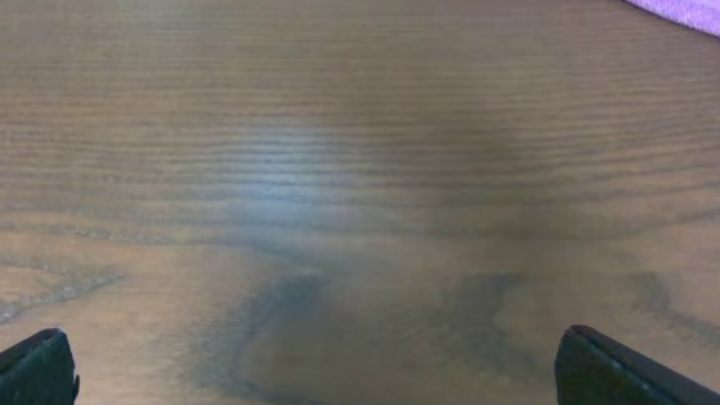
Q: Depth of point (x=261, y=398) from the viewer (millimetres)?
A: 173 mm, roughly.
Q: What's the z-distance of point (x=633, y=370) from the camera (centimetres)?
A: That's 7.9 cm.
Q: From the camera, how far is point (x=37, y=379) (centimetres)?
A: About 8.1 cm.
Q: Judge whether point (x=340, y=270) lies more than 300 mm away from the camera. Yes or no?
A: no
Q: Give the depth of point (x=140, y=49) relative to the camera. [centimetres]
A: I'd say 23.2 cm.
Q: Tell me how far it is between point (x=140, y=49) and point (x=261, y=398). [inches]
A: About 6.8 in.
